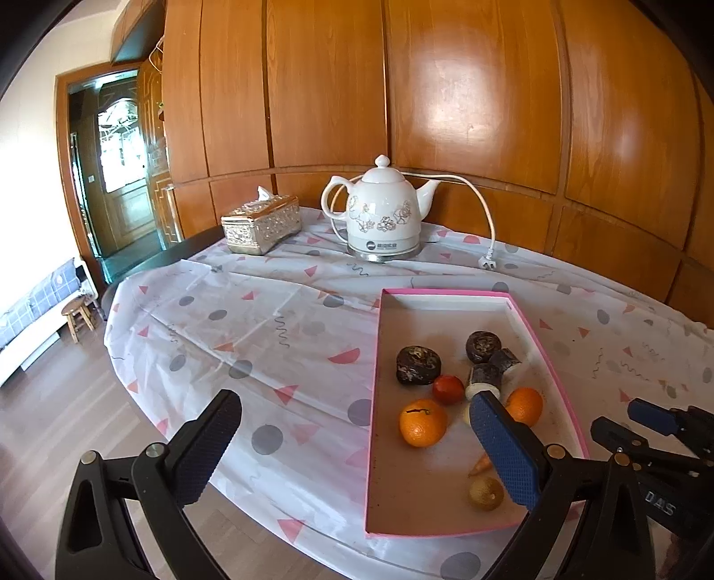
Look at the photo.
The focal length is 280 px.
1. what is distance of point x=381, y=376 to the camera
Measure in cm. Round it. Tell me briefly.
Point x=381, y=376 sits 28 centimeters from the camera.
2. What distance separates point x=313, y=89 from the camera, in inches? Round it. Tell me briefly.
From the lens, point x=313, y=89 is about 21 inches away.
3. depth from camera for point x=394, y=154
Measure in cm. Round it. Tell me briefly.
The depth of point x=394, y=154 is 56 centimeters.
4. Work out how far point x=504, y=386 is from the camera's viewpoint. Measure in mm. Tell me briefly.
The depth of point x=504, y=386 is 254 millimeters.
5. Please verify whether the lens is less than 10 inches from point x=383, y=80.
no
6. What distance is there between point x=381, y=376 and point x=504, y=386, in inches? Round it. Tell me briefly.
The distance separating point x=381, y=376 and point x=504, y=386 is roughly 5 inches.
